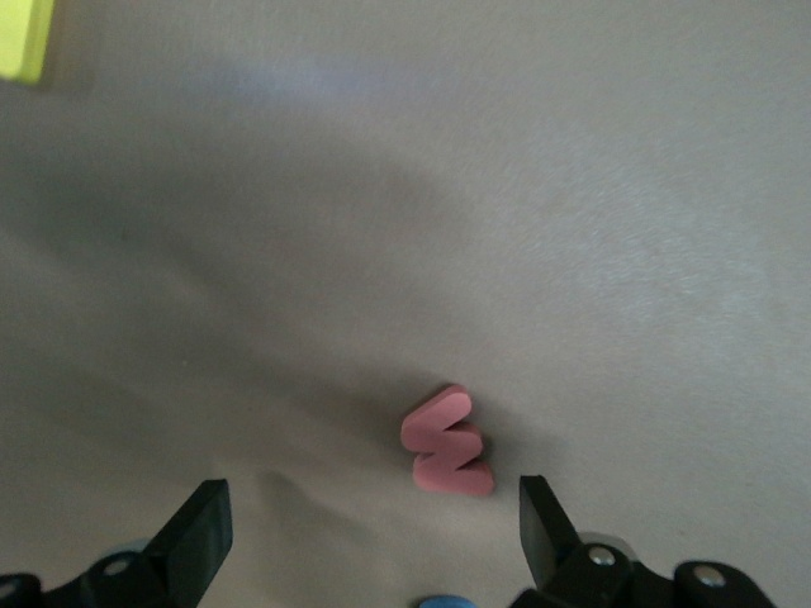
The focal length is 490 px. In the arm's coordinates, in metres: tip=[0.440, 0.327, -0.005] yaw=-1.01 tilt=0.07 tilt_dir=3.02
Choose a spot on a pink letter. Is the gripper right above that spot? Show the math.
Pink letter: at (449, 442)
Spot straight below the gripper: (376, 483)
Error right in the picture ≈ 0.023 m
Error up in the picture ≈ 0.018 m
Picture right, in the arm's axes = (cos(yaw), sin(yaw)) = (cos(-1.01), sin(-1.01)) = (0.532, -0.847)
Picture up, in the arm's axes = (-sin(yaw), cos(yaw)) = (0.847, 0.532)
Move = error right * picture right + error up * picture up = 0.023 * (0.532, -0.847) + 0.018 * (0.847, 0.532) = (0.027, -0.010) m
Target = tip + move = (0.440, 0.327) + (0.027, -0.010) = (0.467, 0.317) m
Distance to move = sqrt(0.027^2 + (-0.010)^2) = 0.029 m
Lined up (within 0.02 m)? 0.029 >= 0.02, so no
